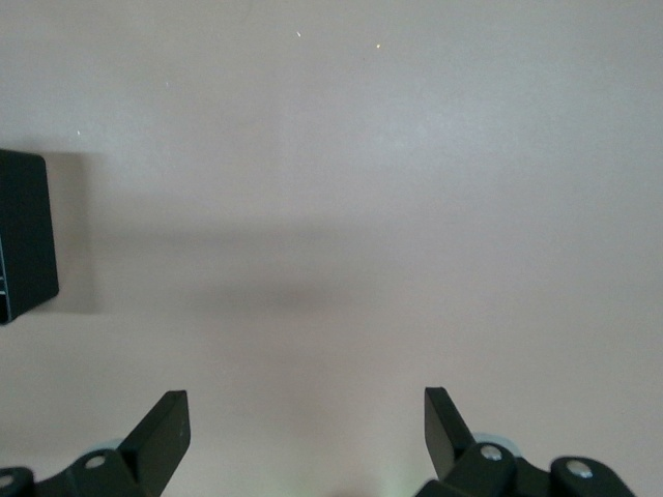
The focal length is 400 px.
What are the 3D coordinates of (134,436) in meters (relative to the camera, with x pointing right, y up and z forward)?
(-0.059, -0.055, 0.117)

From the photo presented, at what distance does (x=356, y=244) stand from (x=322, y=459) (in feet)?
1.22

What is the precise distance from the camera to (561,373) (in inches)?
23.81

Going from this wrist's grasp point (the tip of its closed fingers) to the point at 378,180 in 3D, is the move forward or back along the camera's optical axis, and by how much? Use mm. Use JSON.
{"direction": "forward", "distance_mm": 407}

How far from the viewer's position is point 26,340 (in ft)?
2.19

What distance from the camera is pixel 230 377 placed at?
651 millimetres

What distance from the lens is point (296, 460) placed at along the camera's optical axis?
0.67m

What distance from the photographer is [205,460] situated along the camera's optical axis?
68.7 cm

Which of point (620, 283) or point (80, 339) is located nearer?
point (620, 283)

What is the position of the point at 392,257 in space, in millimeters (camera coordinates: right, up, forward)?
(85, -11, 591)

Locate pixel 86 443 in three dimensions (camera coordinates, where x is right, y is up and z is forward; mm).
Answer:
(-436, -341, 699)

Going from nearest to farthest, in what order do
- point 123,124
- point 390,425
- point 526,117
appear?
1. point 526,117
2. point 123,124
3. point 390,425

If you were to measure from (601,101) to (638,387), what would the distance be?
0.42 metres

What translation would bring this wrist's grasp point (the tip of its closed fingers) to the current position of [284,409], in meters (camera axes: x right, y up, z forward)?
(-0.071, -0.202, 0.491)

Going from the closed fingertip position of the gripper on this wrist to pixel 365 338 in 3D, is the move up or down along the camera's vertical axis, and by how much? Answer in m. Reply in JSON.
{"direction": "down", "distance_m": 0.076}

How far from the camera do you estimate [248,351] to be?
639 mm

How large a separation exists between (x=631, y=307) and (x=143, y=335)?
748mm

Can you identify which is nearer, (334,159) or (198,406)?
(334,159)

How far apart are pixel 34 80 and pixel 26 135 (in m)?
0.08

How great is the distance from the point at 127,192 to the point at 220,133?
17.0 cm

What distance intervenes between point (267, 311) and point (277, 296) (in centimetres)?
2.8

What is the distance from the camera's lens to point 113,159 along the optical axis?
593mm

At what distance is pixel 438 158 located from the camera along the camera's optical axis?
0.56 metres

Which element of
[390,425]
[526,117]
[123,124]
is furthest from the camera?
[390,425]

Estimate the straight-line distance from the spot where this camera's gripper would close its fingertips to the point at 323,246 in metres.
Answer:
0.44

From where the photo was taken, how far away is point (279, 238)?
0.60 m

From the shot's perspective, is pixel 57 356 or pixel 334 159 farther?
pixel 57 356
